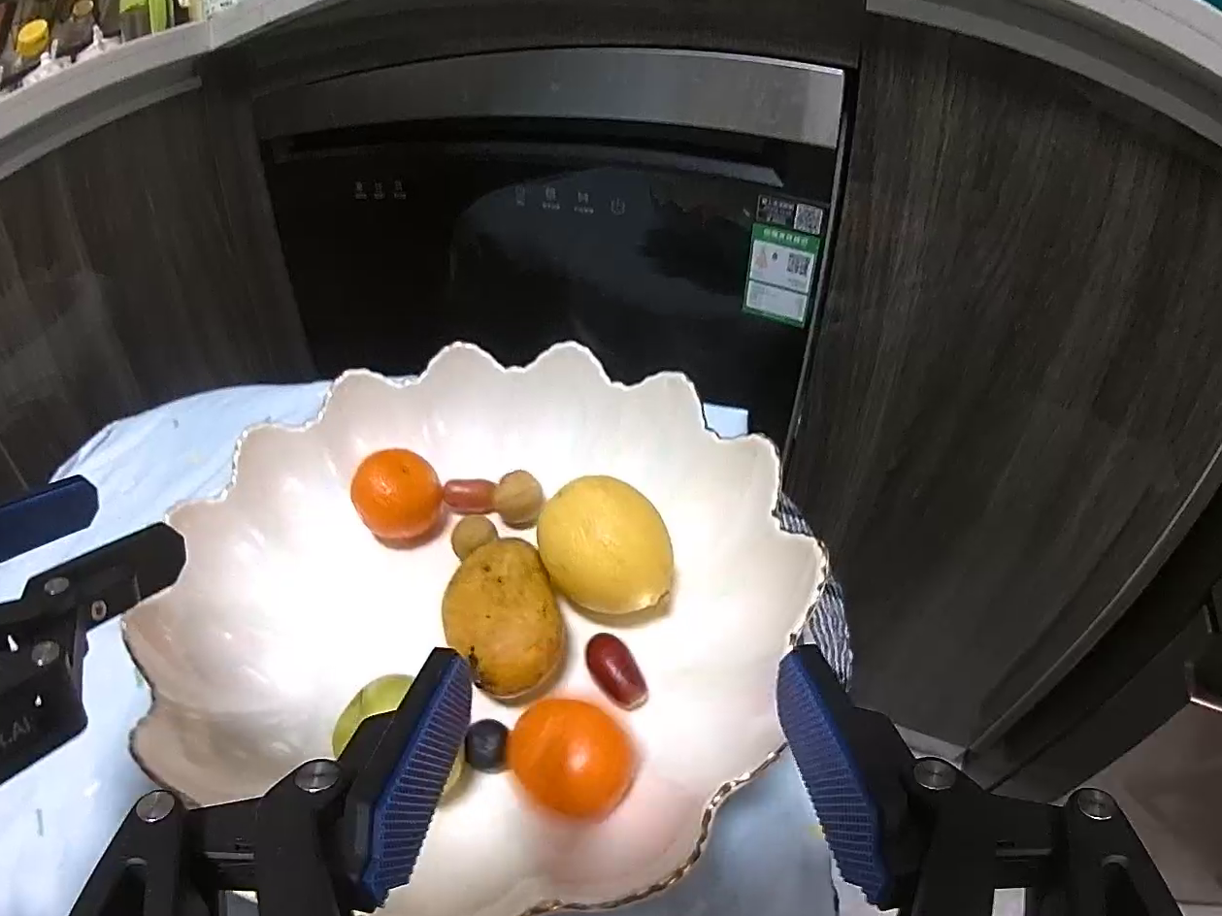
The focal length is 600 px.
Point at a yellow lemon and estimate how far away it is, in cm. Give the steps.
Pixel: (606, 546)
Edge pixels: (572, 481), (637, 610)
Size in pixels = √((637 - 572)² + (610 - 481)²) = 144 px
Physical size ≈ 5.9 cm
Distance from the camera = focal length × physical size / size in pixels = 600 × 5.9 / 144 = 24.6 cm
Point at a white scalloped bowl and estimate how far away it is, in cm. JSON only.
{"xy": [287, 607], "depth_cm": 25.5}
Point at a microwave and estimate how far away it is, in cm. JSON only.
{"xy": [633, 204], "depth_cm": 37.4}
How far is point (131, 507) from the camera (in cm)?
31.4
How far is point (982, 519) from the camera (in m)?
0.398
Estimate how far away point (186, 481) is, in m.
0.332
